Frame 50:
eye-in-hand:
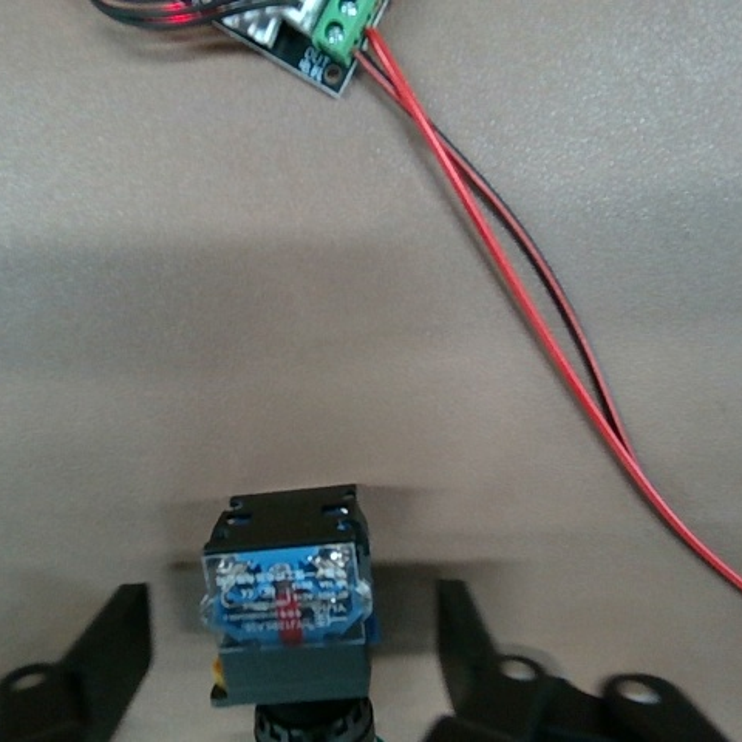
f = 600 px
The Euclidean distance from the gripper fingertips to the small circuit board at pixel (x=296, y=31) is 139mm.
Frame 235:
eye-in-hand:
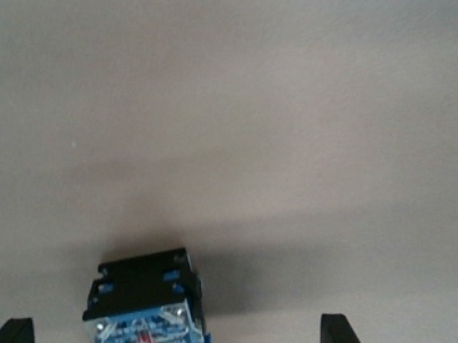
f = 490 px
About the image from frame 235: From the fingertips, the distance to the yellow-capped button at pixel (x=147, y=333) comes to 16mm.
